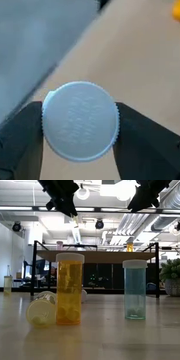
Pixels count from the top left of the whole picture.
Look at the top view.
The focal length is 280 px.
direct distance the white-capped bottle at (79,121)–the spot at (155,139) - 0.027 m
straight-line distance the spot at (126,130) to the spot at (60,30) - 1.500 m
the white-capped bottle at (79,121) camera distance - 0.095 m
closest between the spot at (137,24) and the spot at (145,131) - the spot at (145,131)
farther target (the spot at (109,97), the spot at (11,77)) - the spot at (11,77)
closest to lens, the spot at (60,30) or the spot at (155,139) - the spot at (155,139)
